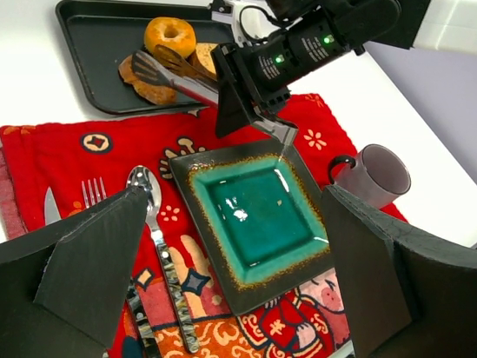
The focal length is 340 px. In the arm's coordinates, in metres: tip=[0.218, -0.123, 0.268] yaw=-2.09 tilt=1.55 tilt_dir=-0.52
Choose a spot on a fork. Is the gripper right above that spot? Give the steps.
Fork: at (93, 190)
Spot straight below the gripper: (141, 315)
Error right in the image ≈ -0.077 m
Error up in the image ≈ 0.123 m
Image right, in the arm's axes = (cos(yaw), sin(yaw)) = (cos(-2.09), sin(-2.09)) = (-0.496, -0.868)
Image up, in the arm's axes = (-sin(yaw), cos(yaw)) = (0.868, -0.496)
Move = error right * image right + error up * image up = -0.077 * (-0.496, -0.868) + 0.123 * (0.868, -0.496) = (0.145, 0.006) m
Target = tip + move = (0.218, -0.123) + (0.145, 0.006) = (0.363, -0.117) m
Length of the move = sqrt(0.145^2 + 0.006^2) = 0.145 m
Lined up (within 0.02 m)? 0.145 >= 0.02, so no
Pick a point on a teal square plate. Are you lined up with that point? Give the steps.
Teal square plate: at (252, 197)
Spot straight below the gripper: (141, 315)
Error right in the image ≈ 0.121 m
Error up in the image ≈ 0.163 m
Image right, in the arm's axes = (cos(yaw), sin(yaw)) = (cos(-2.09), sin(-2.09)) = (-0.496, -0.868)
Image up, in the arm's axes = (-sin(yaw), cos(yaw)) = (0.868, -0.496)
Move = error right * image right + error up * image up = 0.121 * (-0.496, -0.868) + 0.163 * (0.868, -0.496) = (0.081, -0.186) m
Target = tip + move = (0.218, -0.123) + (0.081, -0.186) = (0.299, -0.309) m
Length of the move = sqrt(0.081^2 + (-0.186)^2) = 0.203 m
Lined up (within 0.02 m)? 0.203 >= 0.02, so no
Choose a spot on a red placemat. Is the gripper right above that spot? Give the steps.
Red placemat: at (301, 323)
Spot straight below the gripper: (141, 315)
Error right in the image ≈ 0.186 m
Error up in the image ≈ 0.009 m, ignoring height (the point only appears below the landing spot because of the viewpoint)
Image right, in the arm's axes = (cos(yaw), sin(yaw)) = (cos(-2.09), sin(-2.09)) = (-0.496, -0.868)
Image up, in the arm's axes = (-sin(yaw), cos(yaw)) = (0.868, -0.496)
Move = error right * image right + error up * image up = 0.186 * (-0.496, -0.868) + 0.009 * (0.868, -0.496) = (-0.084, -0.166) m
Target = tip + move = (0.218, -0.123) + (-0.084, -0.166) = (0.134, -0.289) m
Length of the move = sqrt((-0.084)^2 + (-0.166)^2) = 0.186 m
Lined up (within 0.02 m)? 0.186 >= 0.02, so no
